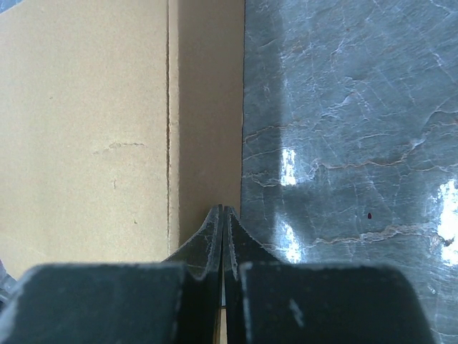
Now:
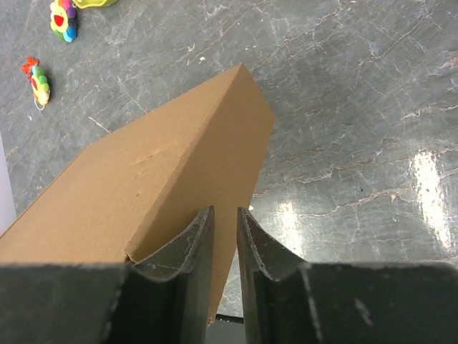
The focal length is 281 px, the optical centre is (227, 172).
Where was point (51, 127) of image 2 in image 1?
out of view
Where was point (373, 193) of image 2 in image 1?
[393, 225]
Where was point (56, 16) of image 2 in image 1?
out of view
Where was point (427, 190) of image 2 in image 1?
out of view
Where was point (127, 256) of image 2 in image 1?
moved
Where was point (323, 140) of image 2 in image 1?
[306, 109]
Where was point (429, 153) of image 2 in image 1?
out of view
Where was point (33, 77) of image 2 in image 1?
out of view
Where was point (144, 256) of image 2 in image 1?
moved
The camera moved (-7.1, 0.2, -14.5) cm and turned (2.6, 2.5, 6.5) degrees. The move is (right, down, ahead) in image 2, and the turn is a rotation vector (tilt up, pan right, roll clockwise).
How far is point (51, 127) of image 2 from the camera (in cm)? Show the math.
Same point in image 1: out of view, so can't triangulate
Depth by eye ≈ 55.6 cm
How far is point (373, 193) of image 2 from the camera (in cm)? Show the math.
Same point in image 1: (393, 225)
Lens distortion: small
Corrected for the turn = (393, 225) rotated by (-2.6, -2.5, -6.5) degrees = (384, 219)
Disparity in y = 219 - 193 = 26 px
Pixels from centre = 219 - 172 = 47 px
Depth = (focal length × move down - pixels from centre × move ahead) / disparity = (281 × 0.2 - 47 × (-14.5)) / 26 = (56.2 - (-681.5)) / 26 = 737.7 / 26 = 28.4 cm
